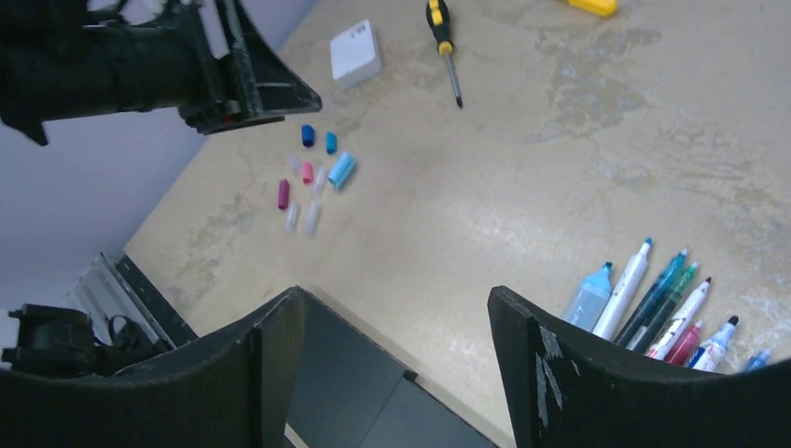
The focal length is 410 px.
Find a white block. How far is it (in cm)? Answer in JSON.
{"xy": [355, 56], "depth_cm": 57.4}
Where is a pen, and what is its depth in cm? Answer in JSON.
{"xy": [679, 321], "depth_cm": 27.7}
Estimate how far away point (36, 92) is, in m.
0.236
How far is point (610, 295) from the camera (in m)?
0.307
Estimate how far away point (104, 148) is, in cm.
60.5
